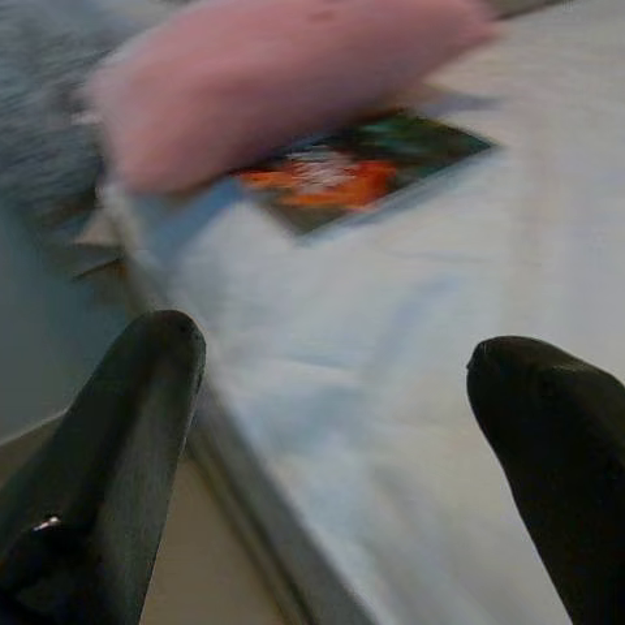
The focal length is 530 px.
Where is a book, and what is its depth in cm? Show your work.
Position in the image: (345, 175)
Edges: (265, 207), (460, 129)
Size in pixels = √((460 - 265)² + (207 - 129)²) = 210 px
Real size ≈ 19.3 cm
Distance from the camera = focal length · real size / size in pixels = 530 · 19.3 / 210 = 48.7 cm
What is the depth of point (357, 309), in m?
0.32
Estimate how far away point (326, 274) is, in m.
0.36
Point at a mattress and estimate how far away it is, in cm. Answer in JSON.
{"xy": [565, 240], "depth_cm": 32.8}
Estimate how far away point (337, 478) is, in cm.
27.1
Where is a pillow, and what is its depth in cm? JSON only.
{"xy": [235, 78], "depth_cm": 45.7}
